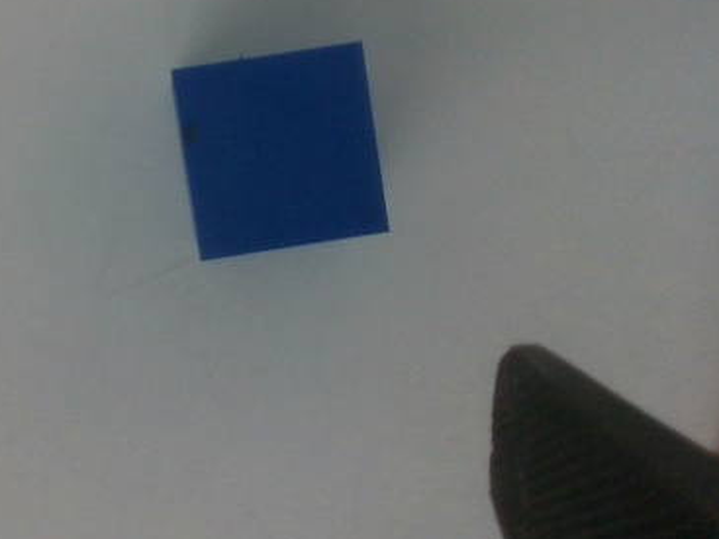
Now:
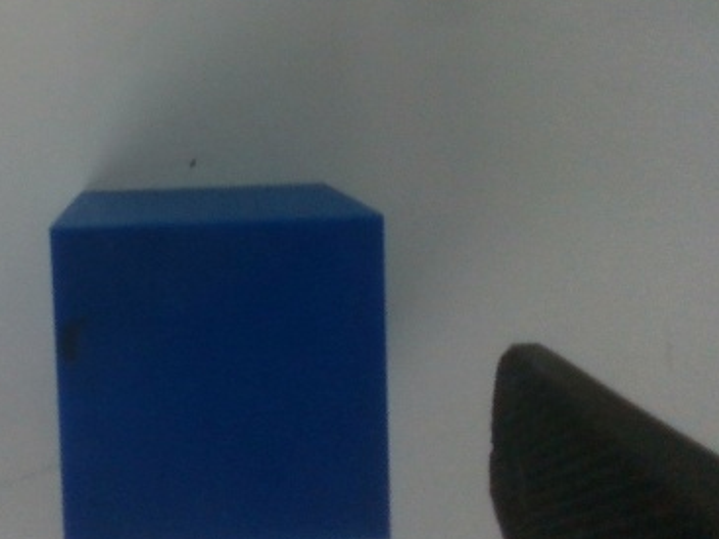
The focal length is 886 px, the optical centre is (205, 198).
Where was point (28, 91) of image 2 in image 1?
[125, 35]
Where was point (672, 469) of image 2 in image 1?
on the gripper
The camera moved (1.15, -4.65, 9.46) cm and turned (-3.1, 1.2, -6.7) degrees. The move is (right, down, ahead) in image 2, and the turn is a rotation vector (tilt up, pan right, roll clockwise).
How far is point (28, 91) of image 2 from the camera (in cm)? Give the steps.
In image 1: (125, 35)
Lens distortion: small
With the camera's turn undone = (125, 35) rotated by (3.1, -1.2, 6.7) degrees = (128, -25)
Parallax in y = -25 − 91 = -116 px
Pixels from centre = -25 − 198 = -223 px
Depth = (focal length × move down − pixels from centre × move ahead) ÷ parallax = (886 × (-4.65) − (-223) × 9.46) ÷ (-116) = (-4119.9 − (-2109.58)) ÷ (-116) = -2010.32 ÷ (-116) = 17.3 cm
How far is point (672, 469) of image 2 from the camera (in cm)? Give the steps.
In image 1: it moves with the camera, so can't triangulate
Depth by eye ≈ 8.4 cm
